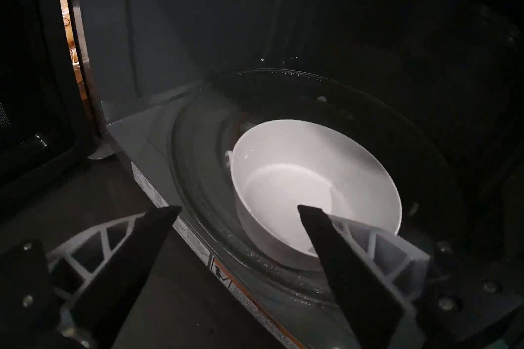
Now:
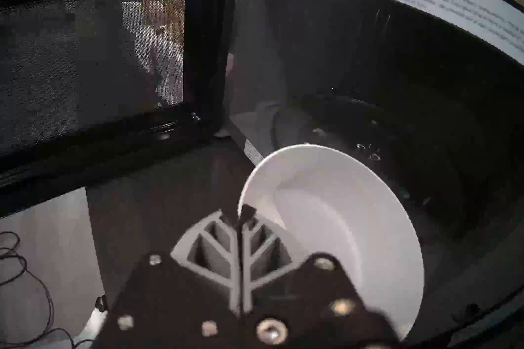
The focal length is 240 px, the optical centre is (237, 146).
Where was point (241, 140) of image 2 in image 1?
[127, 163]
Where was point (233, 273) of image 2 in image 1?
moved
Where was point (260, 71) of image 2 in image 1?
[138, 46]
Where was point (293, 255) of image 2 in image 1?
moved
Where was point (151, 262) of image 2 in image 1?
on the gripper
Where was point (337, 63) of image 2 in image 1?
[263, 23]
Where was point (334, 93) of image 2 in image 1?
[266, 65]
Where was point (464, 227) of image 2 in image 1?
[468, 238]
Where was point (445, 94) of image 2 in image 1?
[411, 50]
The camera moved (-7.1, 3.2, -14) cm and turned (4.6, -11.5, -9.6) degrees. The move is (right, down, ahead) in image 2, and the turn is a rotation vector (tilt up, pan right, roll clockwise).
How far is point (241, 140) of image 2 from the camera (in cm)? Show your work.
Same point in image 1: (127, 163)
Lens distortion: small
Without the rotation = (127, 163) rotated by (-4.6, 11.5, 9.6) degrees = (178, 167)
Parallax in x = 178 − 241 = -63 px
Pixels from centre = 178 − 237 = -59 px
Depth = (focal length × move right − pixels from centre × move ahead) / parallax = (240 × (-7.1) − (-59) × (-14)) / (-63) = (-1704 − 826) / (-63) = -2530 / (-63) = 40.2 cm
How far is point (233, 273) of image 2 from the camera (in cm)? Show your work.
Same point in image 1: it moved, so can't triangulate
Depth by eye ≈ 7.5 cm
